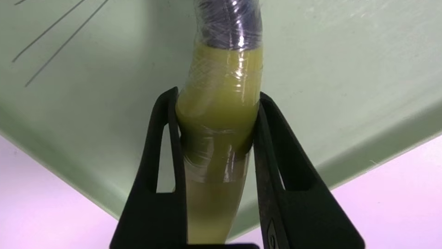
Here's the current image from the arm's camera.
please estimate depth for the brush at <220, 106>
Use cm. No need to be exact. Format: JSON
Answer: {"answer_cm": 10}
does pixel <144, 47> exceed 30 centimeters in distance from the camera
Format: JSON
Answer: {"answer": false}
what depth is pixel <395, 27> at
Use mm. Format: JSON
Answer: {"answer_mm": 135}
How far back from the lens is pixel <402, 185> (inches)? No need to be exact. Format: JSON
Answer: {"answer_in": 7}
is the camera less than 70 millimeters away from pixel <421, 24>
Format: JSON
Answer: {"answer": false}
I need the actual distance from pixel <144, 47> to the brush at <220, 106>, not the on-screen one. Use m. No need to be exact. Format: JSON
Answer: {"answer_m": 0.05}
